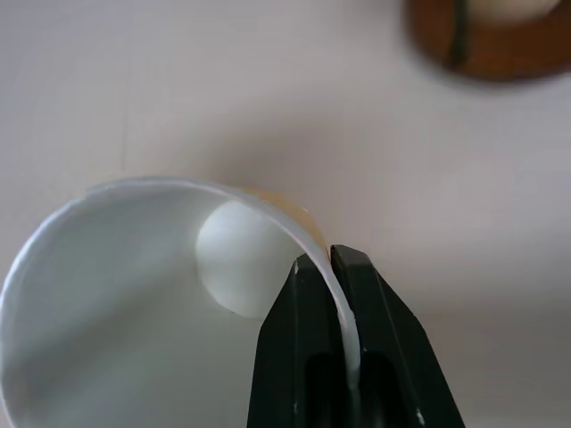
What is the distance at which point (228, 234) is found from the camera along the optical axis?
0.447ft

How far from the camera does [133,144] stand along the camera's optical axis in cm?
25.8

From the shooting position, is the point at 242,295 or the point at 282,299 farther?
the point at 242,295

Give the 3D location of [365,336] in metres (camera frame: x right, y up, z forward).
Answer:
(0.014, -0.022, 0.062)

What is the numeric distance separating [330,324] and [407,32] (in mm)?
179

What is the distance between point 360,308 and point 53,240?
6.3 centimetres

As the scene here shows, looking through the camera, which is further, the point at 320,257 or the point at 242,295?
the point at 242,295

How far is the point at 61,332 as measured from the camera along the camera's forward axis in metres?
0.080

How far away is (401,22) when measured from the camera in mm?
188

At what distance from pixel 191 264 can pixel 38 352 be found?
0.066m

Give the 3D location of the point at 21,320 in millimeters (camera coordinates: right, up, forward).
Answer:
(-55, -22, 71)

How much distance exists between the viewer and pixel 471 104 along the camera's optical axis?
17.4 centimetres

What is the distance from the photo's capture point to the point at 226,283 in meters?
0.143

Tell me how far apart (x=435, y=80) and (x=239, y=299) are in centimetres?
14.7

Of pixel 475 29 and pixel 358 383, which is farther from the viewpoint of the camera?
pixel 475 29

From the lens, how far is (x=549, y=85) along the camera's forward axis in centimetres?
16.4

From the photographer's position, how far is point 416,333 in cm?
6.3
